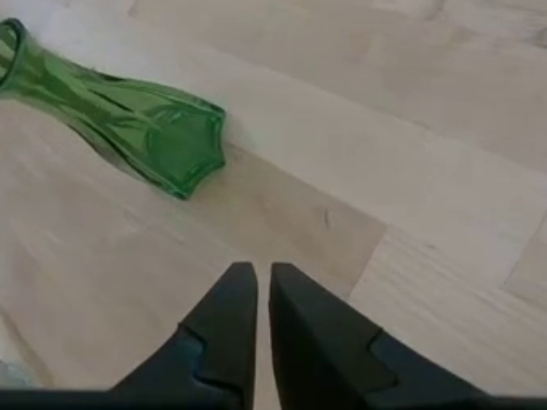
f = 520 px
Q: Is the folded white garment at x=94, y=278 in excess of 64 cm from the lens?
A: Not in this picture.
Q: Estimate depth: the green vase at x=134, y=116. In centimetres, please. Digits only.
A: 25.8
